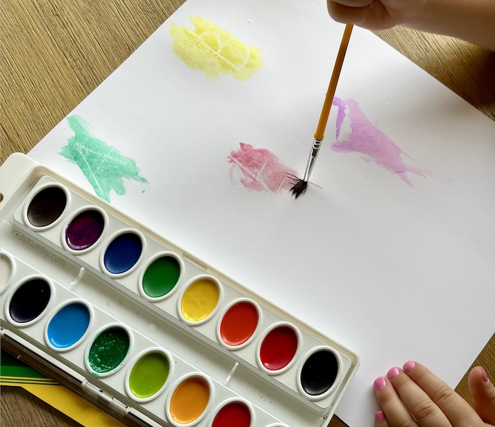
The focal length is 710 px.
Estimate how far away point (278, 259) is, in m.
0.42
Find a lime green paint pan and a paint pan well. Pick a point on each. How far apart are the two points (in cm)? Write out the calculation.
Lime green paint pan: pixel (148, 375), depth ≈ 39.1 cm
Paint pan well: pixel (68, 326), depth ≈ 39.4 cm
Difference across the image ≈ 5.3 cm
Depth difference = 39.4 − 39.1 = 0.3 cm
Total distance = √(difference across the image² + depth difference²) = √(5.3² + 0.3²) = 5.3 cm
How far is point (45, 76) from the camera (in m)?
0.44
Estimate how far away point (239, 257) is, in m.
0.42
